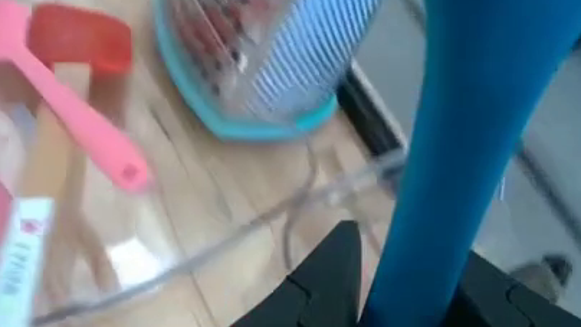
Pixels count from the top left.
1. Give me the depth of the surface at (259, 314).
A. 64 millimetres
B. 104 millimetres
A. 64 millimetres
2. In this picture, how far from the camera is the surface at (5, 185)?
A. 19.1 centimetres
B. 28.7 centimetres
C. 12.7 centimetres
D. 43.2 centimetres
B. 28.7 centimetres
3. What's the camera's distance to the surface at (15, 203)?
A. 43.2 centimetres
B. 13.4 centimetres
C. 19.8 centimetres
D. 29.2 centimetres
C. 19.8 centimetres
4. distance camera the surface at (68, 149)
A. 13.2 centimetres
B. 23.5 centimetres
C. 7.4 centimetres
B. 23.5 centimetres
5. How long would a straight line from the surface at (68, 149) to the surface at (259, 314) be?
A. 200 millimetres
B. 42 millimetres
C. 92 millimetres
A. 200 millimetres
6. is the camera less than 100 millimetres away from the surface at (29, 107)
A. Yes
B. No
B. No
